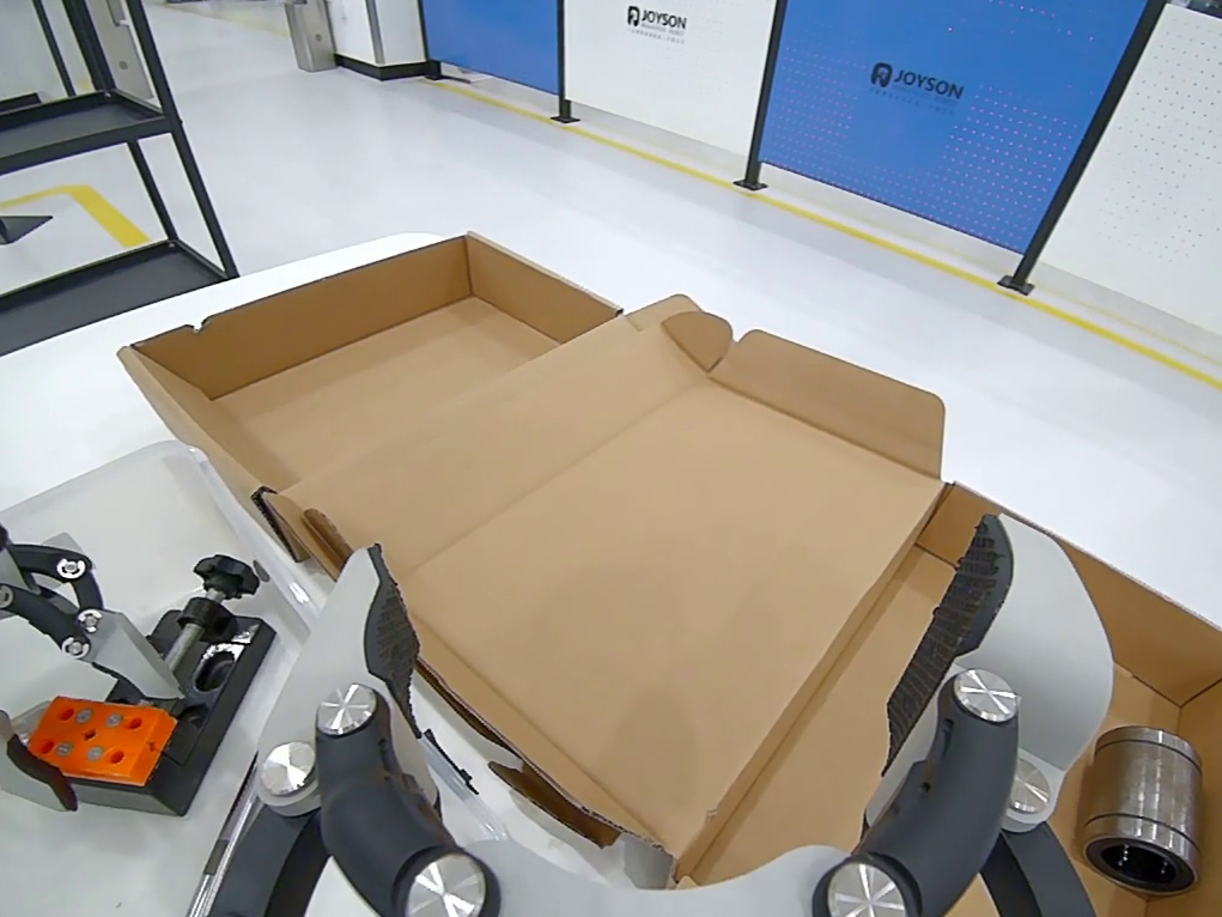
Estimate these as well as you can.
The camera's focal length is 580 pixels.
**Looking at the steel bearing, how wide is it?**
5.8 centimetres

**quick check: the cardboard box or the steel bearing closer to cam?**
the steel bearing

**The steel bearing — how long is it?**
8.4 centimetres

